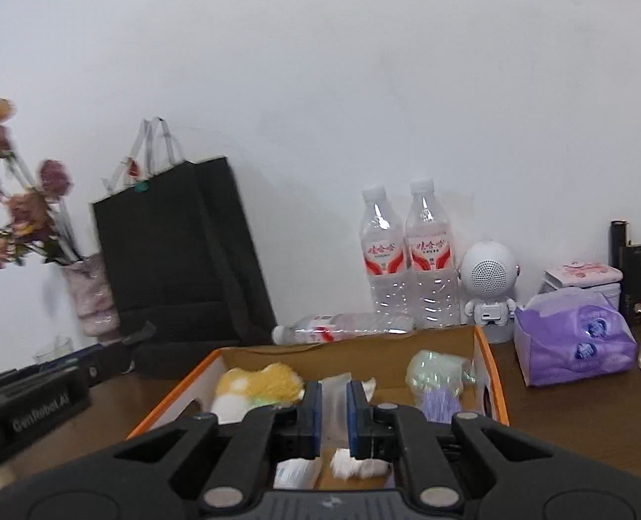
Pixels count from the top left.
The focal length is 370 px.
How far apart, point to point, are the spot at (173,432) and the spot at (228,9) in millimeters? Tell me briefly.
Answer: Estimated: 638 mm.
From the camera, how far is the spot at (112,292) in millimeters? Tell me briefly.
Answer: Approximately 566 mm.
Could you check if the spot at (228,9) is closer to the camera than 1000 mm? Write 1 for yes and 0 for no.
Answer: 1
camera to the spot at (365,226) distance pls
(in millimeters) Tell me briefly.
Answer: Close to 497 mm.
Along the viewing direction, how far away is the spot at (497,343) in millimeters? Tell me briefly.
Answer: Estimated at 444 mm.
